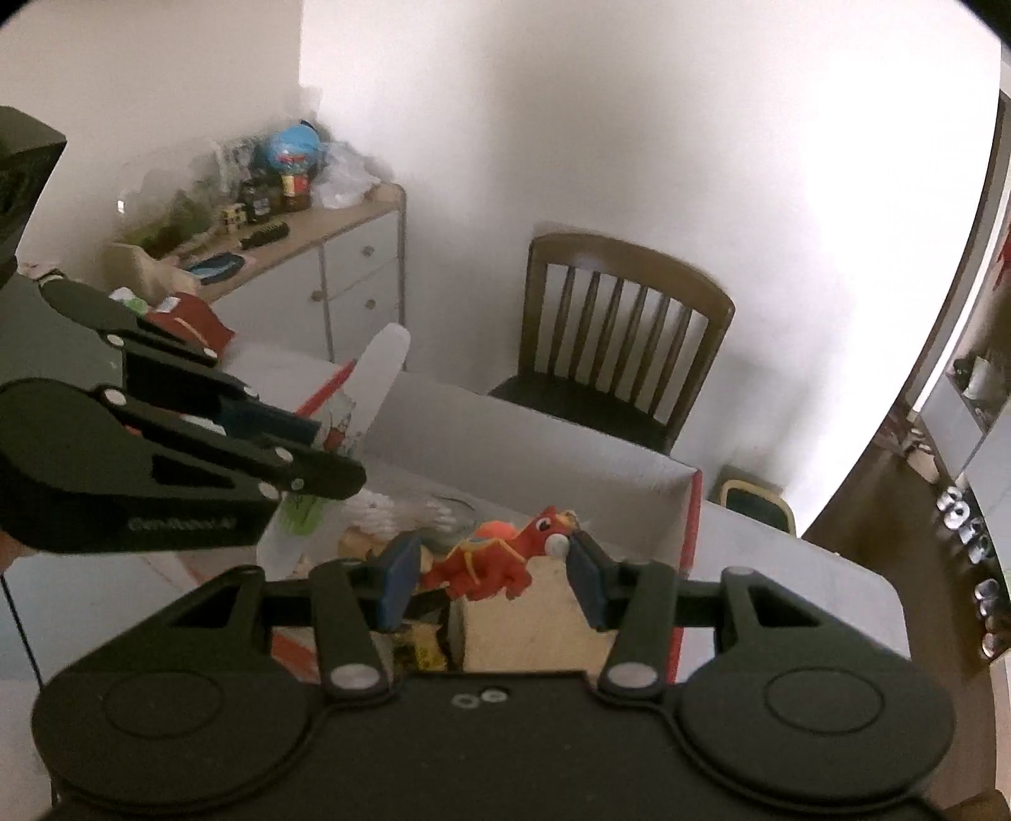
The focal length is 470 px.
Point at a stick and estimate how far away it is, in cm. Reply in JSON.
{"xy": [373, 379], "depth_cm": 18.0}
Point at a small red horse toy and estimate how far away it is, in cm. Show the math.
Position in the image: (490, 563)
Edges: (450, 596), (567, 511)
Size in pixels = sqrt((567 - 450)**2 + (596 - 511)**2) = 145 px
Physical size ~ 4.7 cm
Depth = focal length * physical size / size in pixels = 470 * 4.7 / 145 = 15.2 cm
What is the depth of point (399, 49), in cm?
79.2
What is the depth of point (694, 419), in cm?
111.1
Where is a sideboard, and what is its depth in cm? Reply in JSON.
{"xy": [304, 253], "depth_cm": 78.3}
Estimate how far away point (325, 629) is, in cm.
6.8
